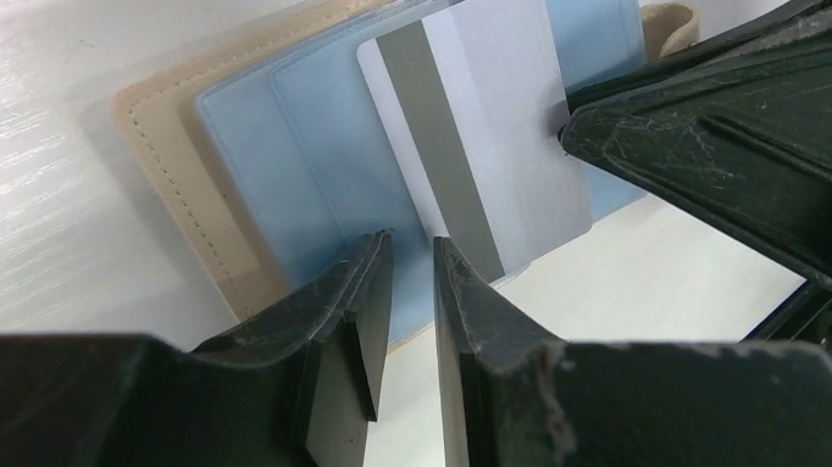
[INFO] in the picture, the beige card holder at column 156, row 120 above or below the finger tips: above
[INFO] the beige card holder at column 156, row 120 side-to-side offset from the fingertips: left by 5.5cm
